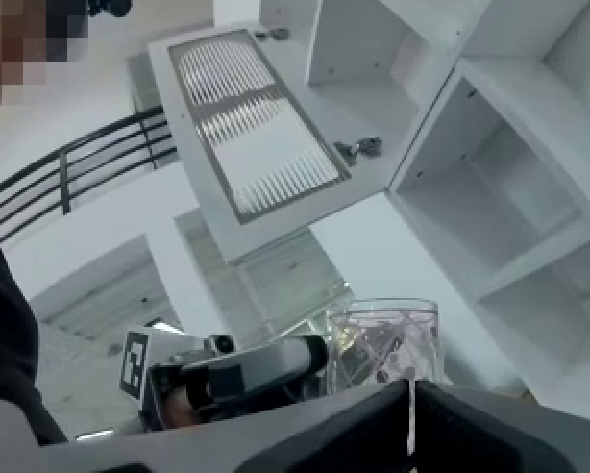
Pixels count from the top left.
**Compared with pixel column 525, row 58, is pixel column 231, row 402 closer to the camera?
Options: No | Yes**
Yes

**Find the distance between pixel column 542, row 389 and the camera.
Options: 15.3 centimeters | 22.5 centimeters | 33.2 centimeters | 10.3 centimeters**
33.2 centimeters

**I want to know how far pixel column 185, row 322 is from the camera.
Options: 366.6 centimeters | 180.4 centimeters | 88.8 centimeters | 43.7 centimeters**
180.4 centimeters

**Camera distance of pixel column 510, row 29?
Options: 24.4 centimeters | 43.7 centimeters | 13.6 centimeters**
24.4 centimeters

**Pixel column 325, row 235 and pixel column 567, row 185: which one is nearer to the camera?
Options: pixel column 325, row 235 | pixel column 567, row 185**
pixel column 567, row 185

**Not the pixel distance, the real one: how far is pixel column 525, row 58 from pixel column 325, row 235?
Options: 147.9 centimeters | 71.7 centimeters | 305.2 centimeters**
147.9 centimeters

